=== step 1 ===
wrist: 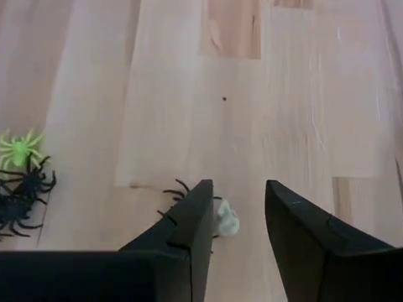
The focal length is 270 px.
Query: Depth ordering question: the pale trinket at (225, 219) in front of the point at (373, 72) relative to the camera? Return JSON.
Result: {"estimate": true}
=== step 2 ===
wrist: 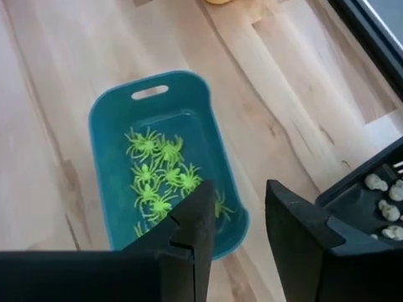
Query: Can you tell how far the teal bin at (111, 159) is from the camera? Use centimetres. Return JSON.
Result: {"estimate_cm": 24.8}
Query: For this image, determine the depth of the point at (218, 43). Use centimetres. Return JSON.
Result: {"estimate_cm": 30.9}
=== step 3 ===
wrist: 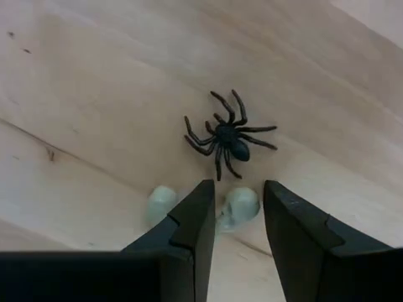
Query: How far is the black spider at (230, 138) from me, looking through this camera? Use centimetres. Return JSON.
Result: {"estimate_cm": 9.6}
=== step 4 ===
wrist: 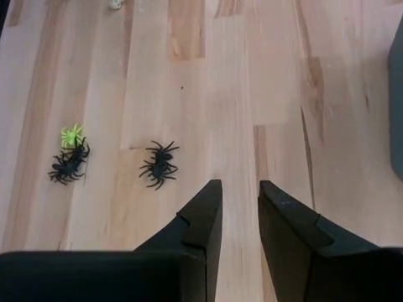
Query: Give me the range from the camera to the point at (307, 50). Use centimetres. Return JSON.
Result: {"estimate_cm": 25.3}
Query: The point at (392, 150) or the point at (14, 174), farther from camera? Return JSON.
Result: {"estimate": "point at (14, 174)"}
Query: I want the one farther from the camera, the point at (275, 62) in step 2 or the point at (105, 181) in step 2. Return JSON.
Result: {"estimate": "point at (275, 62) in step 2"}
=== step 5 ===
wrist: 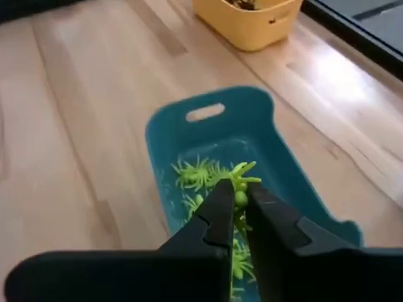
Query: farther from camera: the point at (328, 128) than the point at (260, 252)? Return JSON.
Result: {"estimate": true}
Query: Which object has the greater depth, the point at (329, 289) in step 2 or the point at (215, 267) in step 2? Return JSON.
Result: {"estimate": "point at (215, 267) in step 2"}
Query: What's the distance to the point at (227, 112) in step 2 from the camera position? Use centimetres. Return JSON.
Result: {"estimate_cm": 28.6}
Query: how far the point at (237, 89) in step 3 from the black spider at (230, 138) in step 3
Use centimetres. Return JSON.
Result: {"estimate_cm": 1.7}
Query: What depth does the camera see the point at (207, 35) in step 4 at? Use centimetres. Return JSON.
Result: {"estimate_cm": 28.6}
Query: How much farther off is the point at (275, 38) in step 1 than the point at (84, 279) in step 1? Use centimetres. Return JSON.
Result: {"estimate_cm": 15.3}
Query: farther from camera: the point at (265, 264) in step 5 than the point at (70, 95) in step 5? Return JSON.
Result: {"estimate": false}
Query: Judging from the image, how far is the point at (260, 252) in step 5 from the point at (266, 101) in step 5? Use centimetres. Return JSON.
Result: {"estimate_cm": 15.9}
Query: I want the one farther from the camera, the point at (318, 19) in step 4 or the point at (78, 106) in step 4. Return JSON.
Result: {"estimate": "point at (78, 106) in step 4"}
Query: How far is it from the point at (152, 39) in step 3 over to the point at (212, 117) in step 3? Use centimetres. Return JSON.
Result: {"estimate_cm": 3.2}
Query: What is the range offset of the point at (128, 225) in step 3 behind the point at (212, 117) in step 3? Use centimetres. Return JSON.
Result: {"estimate_cm": 2.2}
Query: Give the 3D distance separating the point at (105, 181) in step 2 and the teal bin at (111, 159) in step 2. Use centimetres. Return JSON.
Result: {"estimate_cm": 3.1}
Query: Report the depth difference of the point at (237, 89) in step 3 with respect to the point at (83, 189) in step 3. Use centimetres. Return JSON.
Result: {"estimate_cm": -2.1}
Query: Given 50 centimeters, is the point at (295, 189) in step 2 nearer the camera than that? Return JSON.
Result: {"estimate": true}
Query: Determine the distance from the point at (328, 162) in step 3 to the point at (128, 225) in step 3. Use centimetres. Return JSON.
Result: {"estimate_cm": 8.4}
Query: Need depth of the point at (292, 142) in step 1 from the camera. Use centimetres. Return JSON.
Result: {"estimate_cm": 16.8}
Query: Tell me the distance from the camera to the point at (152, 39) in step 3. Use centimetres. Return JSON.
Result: {"estimate_cm": 8.8}
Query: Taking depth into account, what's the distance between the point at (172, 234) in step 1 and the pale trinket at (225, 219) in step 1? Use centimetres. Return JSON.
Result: {"estimate_cm": 9.4}
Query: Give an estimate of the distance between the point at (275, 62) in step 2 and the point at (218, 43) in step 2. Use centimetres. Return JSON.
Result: {"estimate_cm": 6.8}
